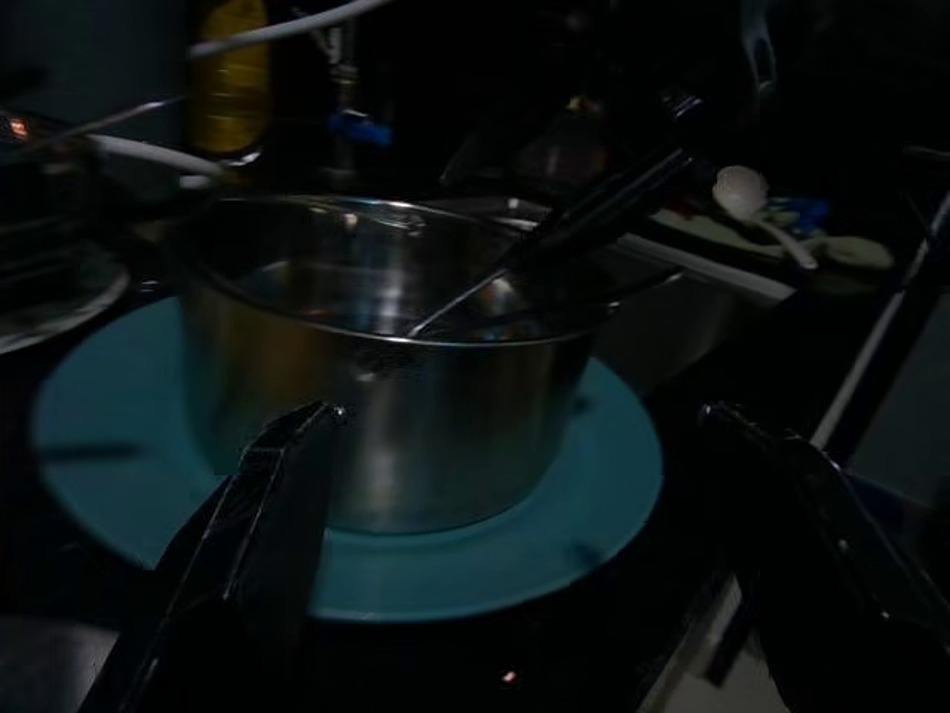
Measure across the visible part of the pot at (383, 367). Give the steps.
Physical size ≈ 12.3 cm
Edges: (186, 344), (574, 390)
Apparent size = √((574 − 186)² + (390 − 344)²) = 391 px
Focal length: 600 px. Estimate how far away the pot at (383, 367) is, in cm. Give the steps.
Distance = focal length × physical size / apparent size = 600 × 12.3 / 391 = 18.9 cm
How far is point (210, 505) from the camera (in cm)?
7.5
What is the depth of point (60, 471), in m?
0.17
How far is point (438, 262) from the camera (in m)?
0.26
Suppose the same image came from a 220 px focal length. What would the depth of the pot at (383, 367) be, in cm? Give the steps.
Distance = focal length × physical size / apparent size = 220 × 12.3 / 391 = 6.9 cm
